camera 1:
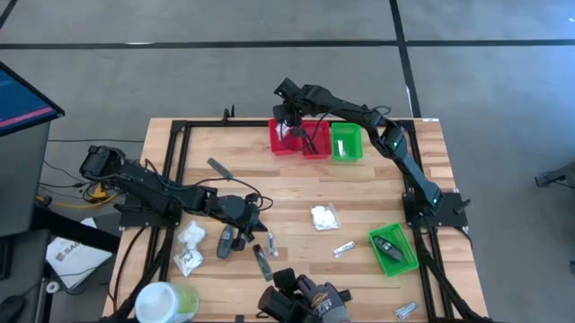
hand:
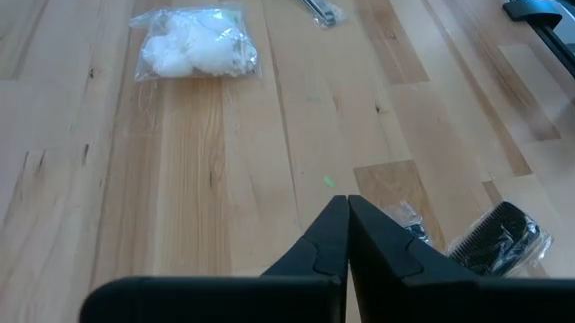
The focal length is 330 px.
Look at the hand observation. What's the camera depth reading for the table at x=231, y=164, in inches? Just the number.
8.9
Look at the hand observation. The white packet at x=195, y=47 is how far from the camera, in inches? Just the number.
9.6
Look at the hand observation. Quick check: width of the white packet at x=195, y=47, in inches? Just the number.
3.3
